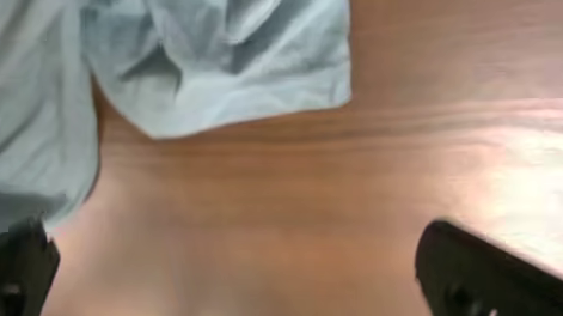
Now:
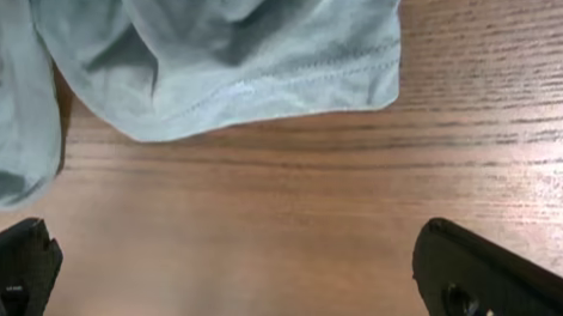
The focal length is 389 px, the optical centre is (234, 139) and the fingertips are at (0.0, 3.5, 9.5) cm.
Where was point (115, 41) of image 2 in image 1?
[145, 58]
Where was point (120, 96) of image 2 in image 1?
[147, 99]
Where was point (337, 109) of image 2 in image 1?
[308, 108]
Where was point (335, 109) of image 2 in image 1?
[306, 108]
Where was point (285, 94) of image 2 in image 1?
[270, 97]
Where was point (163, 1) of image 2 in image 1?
[186, 29]
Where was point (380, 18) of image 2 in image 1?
[335, 42]
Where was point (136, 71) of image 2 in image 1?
[162, 79]
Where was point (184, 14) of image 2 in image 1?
[200, 39]
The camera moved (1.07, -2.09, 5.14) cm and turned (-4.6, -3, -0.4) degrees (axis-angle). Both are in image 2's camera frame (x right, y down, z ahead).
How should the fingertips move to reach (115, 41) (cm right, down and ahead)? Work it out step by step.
Same point in image 1: (145, 58)
Lens distortion: small
With the camera's turn undone = (145, 58) rotated by (4.6, 3, 0.4) degrees = (165, 25)
Disparity in x = 165 - 115 = 50 px
Pixels from centre = 165 - 234 = -69 px
Depth = (focal length * move right - pixels from centre * move ahead) / disparity = (389 * 1.07 - (-69) * 5.14) / 50 = (416.23 - (-354.66)) / 50 = 770.89 / 50 = 15.4 cm
Right of the camera = (x - centre x) * depth / focal length = (115 - 234) * 15.4 / 389 = -4.7 cm
Down from the camera = (y - centre y) * depth / focal length = (41 - 139) * 15.4 / 389 = -3.9 cm
Offset = (right, down, depth) - fingertips = (-4.7, -3.9, 15.4) - (0.0, 3.5, 9.5) = (-4.7, -7.4, 5.9) cm
Would the fingertips close on that exact spot? no
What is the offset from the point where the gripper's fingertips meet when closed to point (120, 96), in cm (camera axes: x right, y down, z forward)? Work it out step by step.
Same point in image 1: (147, 99)
Lens distortion: small
With the camera's turn undone = (147, 99) rotated by (4.6, 3, 0.4) degrees = (168, 67)
Disparity in x = 168 - 120 = 48 px
Pixels from centre = 168 - 234 = -66 px
Depth = (focal length * move right - pixels from centre * move ahead) / disparity = (389 * 1.07 - (-66) * 5.14) / 48 = (416.23 - (-339.24)) / 48 = 755.47 / 48 = 15.7 cm
Right of the camera = (x - centre x) * depth / focal length = (120 - 234) * 15.7 / 389 = -4.6 cm
Down from the camera = (y - centre y) * depth / focal length = (96 - 139) * 15.7 / 389 = -1.7 cm
Offset = (right, down, depth) - fingertips = (-4.6, -1.7, 15.7) - (0.0, 3.5, 9.5) = (-4.6, -5.2, 6.2) cm
Would the fingertips close on that exact spot? no
